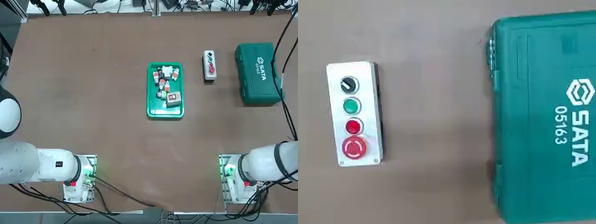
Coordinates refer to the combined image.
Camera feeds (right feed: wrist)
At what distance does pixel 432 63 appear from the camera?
0.57 m

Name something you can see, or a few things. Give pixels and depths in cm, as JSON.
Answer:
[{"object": "white button box", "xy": [353, 113], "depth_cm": 50.1}, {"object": "green SATA case", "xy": [574, 115], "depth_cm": 52.3}, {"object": "red emergency stop button", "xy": [353, 147], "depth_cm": 49.6}]

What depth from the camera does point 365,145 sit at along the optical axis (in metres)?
0.51

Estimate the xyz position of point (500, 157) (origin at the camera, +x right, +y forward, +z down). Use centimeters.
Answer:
(9.0, 53.8, 7.7)

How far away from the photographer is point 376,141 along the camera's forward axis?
516mm

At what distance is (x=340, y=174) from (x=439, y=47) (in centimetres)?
30.1

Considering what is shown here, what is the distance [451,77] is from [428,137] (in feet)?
0.38

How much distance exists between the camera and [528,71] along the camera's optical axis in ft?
1.67

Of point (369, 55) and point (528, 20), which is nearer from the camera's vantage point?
point (528, 20)

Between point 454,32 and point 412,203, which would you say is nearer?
point 454,32

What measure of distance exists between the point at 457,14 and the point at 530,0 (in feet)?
0.41

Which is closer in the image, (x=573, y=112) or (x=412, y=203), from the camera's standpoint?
(x=573, y=112)

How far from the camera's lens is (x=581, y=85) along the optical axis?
51.7cm

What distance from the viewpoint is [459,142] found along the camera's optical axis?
591mm

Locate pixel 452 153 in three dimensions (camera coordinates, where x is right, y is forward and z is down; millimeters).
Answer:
(9, 594, 78)

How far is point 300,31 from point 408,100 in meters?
0.22

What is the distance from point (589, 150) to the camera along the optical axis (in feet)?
1.74

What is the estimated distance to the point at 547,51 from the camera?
0.51m
